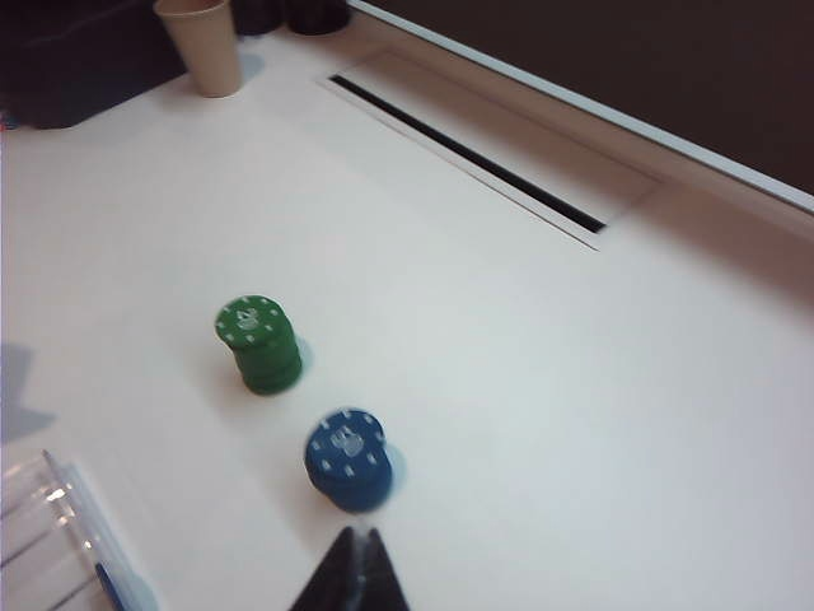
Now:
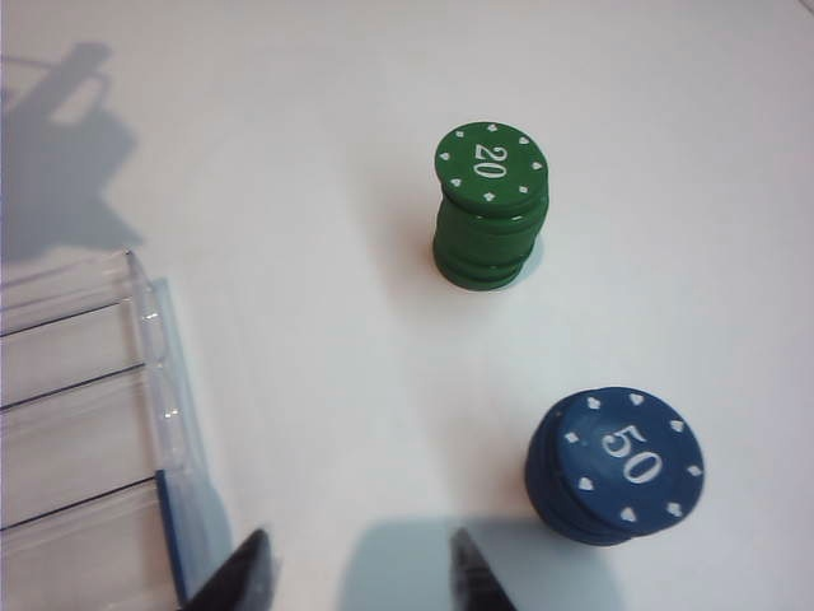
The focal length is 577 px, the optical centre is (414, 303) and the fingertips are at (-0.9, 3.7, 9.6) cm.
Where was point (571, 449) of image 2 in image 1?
[317, 453]
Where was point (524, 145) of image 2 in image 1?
[264, 303]
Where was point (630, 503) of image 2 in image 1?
[350, 465]
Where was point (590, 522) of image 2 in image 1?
[337, 485]
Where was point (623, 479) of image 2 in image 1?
[346, 456]
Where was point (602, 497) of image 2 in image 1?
[337, 469]
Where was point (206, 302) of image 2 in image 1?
[103, 466]
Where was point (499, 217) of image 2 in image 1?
[261, 346]
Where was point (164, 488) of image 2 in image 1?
[104, 574]
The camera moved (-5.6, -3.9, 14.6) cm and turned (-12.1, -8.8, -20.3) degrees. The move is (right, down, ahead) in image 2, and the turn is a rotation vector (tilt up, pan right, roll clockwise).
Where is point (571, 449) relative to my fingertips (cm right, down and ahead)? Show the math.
Match in image 1: (317, 453)
Lens distortion: small
With the camera's turn undone = (317, 453) rotated by (12.1, 8.8, 20.3) degrees = (383, 303)
Parallax in x = 383 - 571 = -188 px
Pixels from centre = 383 - 414 = -31 px
Depth = (focal length * move right - pixels from centre * move ahead) / parallax = (577 * (-5.6) - (-31) * 14.6) / (-188) = (-3231.2 - (-452.6)) / (-188) = -2778.6 / (-188) = 14.8 cm
Right of the camera = (x - centre x) * depth / focal length = (571 - 414) * 14.8 / 577 = 4.0 cm
Down from the camera = (y - centre y) * depth / focal length = (449 - 303) * 14.8 / 577 = 3.7 cm
From the fingertips = (right, down, depth) - fingertips = (4.0, 3.7, 14.8) - (-0.9, 3.7, 9.6) = (4.9, 0.0, 5.2) cm
Would closing now pinch that exact spot? no
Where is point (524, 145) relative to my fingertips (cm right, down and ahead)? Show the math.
Match in image 1: (264, 303)
Lens distortion: small
With the camera's turn undone = (264, 303) rotated by (12.1, 8.8, 20.3) degrees = (382, 146)
Parallax in x = 382 - 524 = -142 px
Pixels from centre = 382 - 414 = -32 px
Depth = (focal length * move right - pixels from centre * move ahead) / parallax = (577 * (-5.6) - (-32) * 14.6) / (-142) = (-3231.2 - (-467.2)) / (-142) = -2764 / (-142) = 19.5 cm
Right of the camera = (x - centre x) * depth / focal length = (524 - 414) * 19.5 / 577 = 3.7 cm
Down from the camera = (y - centre y) * depth / focal length = (145 - 303) * 19.5 / 577 = -5.3 cm
From the fingertips = (right, down, depth) - fingertips = (3.7, -5.3, 19.5) - (-0.9, 3.7, 9.6) = (4.6, -9.0, 9.9) cm
Would closing now pinch that exact spot? no
